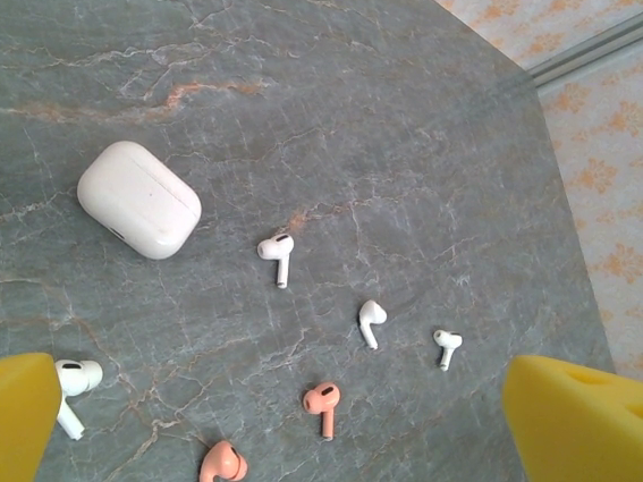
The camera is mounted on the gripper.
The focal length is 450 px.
### To blur out the white charging case near <129, 192> for privacy, which half of the image can stay sharp, left or right? Format: JSON
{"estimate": "right"}

### If I poke the white charging case near <129, 192> on its right side, will it slide toward the centre of the photo? Format: JSON
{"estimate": "no"}

